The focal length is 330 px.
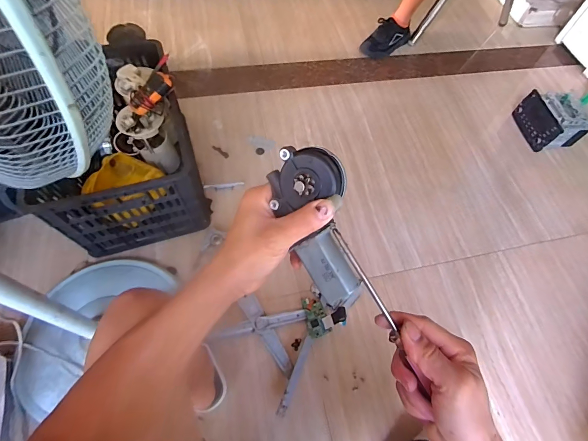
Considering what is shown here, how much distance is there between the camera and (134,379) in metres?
0.312

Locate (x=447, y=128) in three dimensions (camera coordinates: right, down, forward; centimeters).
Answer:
(56.5, -33.7, 117.4)

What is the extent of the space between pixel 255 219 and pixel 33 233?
93.1 centimetres

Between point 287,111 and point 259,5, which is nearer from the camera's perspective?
point 287,111

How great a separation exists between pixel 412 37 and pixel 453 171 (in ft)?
2.082

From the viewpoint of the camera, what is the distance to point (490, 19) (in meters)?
1.422

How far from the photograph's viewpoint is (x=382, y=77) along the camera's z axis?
130.2cm

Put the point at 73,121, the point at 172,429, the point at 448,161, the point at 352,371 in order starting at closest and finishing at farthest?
the point at 73,121 < the point at 172,429 < the point at 352,371 < the point at 448,161

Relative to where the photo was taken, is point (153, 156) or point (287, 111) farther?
point (287, 111)

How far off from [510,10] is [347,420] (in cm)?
165.9

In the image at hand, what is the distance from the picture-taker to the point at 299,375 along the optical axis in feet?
2.581

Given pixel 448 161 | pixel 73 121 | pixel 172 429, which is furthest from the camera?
pixel 448 161

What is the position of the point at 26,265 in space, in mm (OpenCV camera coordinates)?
(-684, 116, 901)

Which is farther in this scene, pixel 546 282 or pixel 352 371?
pixel 546 282

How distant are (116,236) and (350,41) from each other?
3.685 feet

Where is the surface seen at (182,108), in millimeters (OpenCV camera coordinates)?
(-373, -381, 1152)

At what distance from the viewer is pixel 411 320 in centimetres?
30.7

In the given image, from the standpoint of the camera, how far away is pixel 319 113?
116.6 cm

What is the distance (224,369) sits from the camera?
793 millimetres

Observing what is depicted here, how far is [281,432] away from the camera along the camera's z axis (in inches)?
28.98

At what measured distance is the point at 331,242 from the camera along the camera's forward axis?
30.9 centimetres

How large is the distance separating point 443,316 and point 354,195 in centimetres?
43.1

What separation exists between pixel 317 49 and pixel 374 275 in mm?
934
